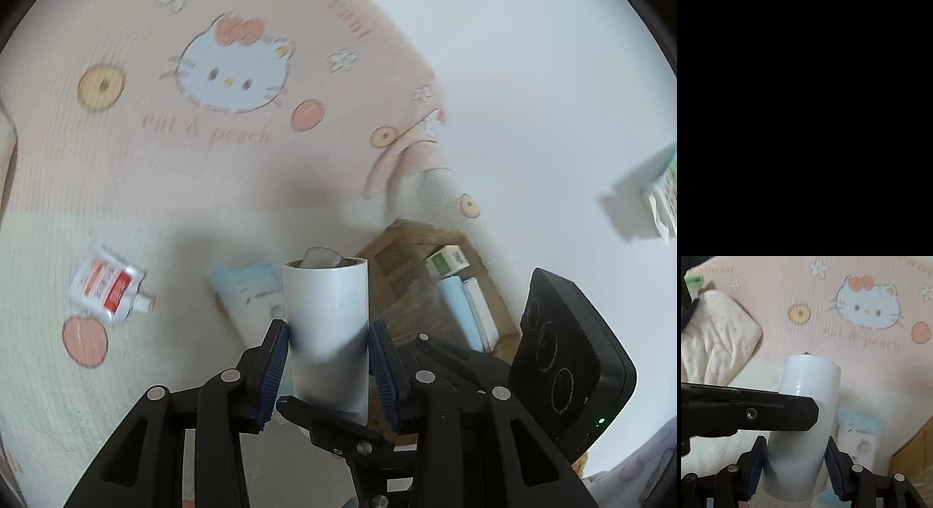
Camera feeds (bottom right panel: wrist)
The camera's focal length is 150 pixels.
How far is the spot at pixel (802, 382) located from the folded cloth at (712, 338)?
1) 43 cm 2) 65 cm
1
What's the depth to the spot at pixel (848, 412)?
1) 28 cm 2) 13 cm
1
If you measured from the camera, would the spot at pixel (802, 382) or the folded cloth at (712, 338) be closer?
1) the spot at pixel (802, 382) 2) the folded cloth at (712, 338)
1
